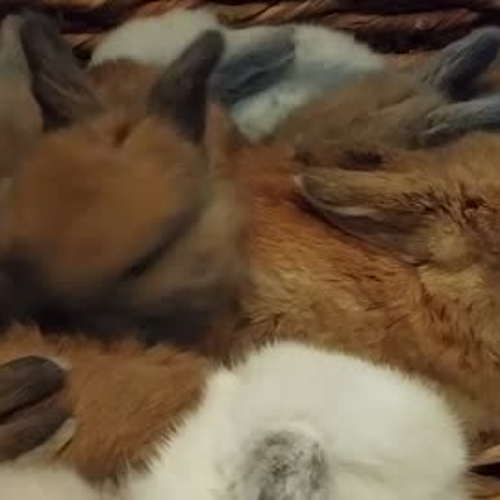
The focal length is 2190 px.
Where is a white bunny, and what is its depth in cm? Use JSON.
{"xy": [263, 95], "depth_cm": 62.9}
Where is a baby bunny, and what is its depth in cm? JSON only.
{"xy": [119, 187], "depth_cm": 50.2}
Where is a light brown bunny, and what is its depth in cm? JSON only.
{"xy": [408, 106], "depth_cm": 57.8}
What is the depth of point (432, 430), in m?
0.477
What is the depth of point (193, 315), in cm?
52.2
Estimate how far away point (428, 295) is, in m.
0.530
